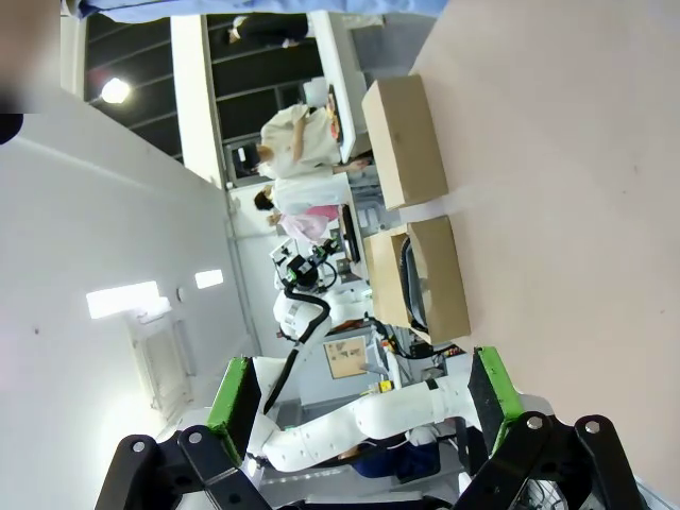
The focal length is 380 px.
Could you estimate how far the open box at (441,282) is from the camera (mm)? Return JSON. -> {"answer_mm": 721}
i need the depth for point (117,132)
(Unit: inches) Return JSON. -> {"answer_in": 108.3}
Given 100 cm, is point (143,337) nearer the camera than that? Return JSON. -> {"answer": false}
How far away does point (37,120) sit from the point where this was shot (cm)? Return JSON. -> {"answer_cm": 168.7}
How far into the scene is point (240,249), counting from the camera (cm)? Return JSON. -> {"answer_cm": 601.6}
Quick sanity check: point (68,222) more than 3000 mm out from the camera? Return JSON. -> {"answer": false}
